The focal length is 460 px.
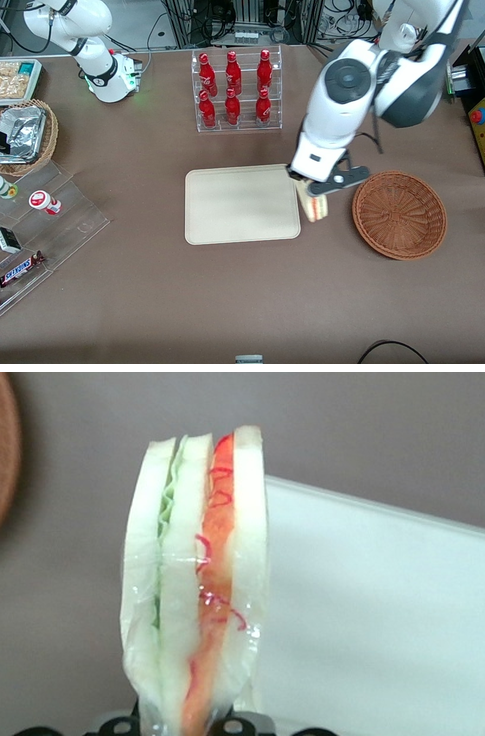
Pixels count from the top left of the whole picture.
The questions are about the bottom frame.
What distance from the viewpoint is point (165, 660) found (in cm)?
12.7

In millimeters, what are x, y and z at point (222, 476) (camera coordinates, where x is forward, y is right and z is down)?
(159, -7, -27)

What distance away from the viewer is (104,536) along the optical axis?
0.463 m

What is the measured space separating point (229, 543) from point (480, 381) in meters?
0.426

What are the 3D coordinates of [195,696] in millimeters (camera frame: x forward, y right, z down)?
(123, -13, 38)

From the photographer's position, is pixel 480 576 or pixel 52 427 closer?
pixel 52 427

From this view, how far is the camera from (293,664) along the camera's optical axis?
0.495 m

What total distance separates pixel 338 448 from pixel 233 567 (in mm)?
353

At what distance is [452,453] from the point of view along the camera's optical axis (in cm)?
46.4

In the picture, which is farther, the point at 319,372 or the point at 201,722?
the point at 319,372

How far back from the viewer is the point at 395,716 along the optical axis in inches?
20.10

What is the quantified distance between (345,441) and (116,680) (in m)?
0.345

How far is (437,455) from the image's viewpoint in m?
0.464

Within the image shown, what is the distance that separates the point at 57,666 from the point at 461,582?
0.436 m

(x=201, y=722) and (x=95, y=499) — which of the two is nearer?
(x=201, y=722)

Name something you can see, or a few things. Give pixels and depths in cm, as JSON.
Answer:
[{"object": "tray", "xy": [400, 631], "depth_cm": 49.3}]

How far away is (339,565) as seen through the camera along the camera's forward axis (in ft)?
1.568

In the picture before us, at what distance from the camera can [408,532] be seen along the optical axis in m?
0.475
